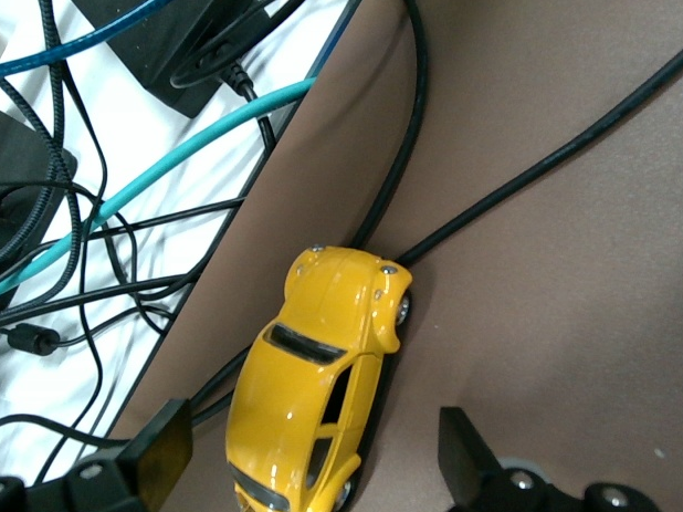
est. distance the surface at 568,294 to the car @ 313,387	0.090 m
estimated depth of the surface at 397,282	0.150 m
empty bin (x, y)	Empty bin not visible
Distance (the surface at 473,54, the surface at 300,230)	0.108 m
